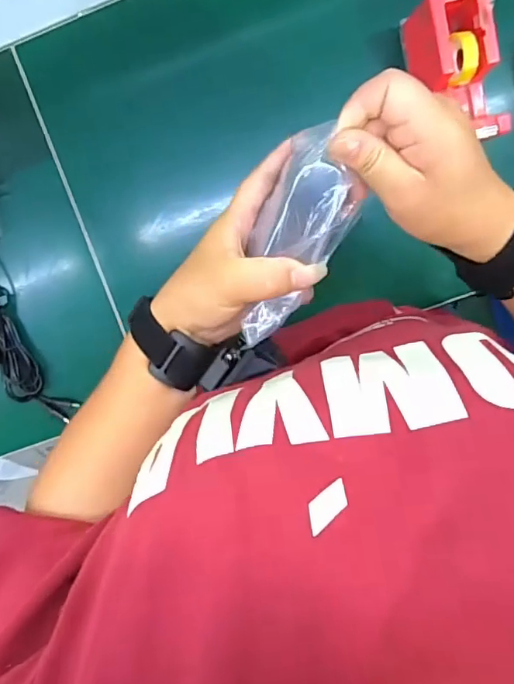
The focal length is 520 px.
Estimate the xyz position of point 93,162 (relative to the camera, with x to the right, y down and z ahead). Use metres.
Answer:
(-0.173, -0.191, 0.513)

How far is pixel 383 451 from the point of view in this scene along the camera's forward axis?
0.23 meters

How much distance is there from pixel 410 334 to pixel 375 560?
0.443ft

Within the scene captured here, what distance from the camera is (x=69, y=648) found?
20.4cm

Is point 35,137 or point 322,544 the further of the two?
point 35,137

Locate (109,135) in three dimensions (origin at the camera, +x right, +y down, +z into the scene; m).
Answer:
(-0.158, -0.223, 0.517)

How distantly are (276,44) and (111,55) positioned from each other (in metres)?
0.19

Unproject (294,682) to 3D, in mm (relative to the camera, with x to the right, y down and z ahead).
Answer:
(10, 101, 174)

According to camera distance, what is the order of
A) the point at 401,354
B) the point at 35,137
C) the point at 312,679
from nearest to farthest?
1. the point at 312,679
2. the point at 401,354
3. the point at 35,137

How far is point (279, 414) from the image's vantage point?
246 millimetres

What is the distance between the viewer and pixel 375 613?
0.18 m

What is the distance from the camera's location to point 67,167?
499 millimetres

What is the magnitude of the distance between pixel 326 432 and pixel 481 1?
0.39m

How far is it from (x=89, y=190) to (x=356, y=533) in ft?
1.44

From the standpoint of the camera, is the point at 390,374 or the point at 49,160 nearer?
the point at 390,374

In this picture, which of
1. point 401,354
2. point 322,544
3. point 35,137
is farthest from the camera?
point 35,137

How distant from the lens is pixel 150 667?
0.19 meters

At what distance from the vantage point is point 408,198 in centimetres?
26.3

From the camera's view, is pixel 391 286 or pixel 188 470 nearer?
pixel 188 470

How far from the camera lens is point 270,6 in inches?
21.24

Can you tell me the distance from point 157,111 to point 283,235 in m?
0.35

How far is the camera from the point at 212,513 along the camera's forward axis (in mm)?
220

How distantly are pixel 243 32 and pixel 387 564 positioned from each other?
553mm
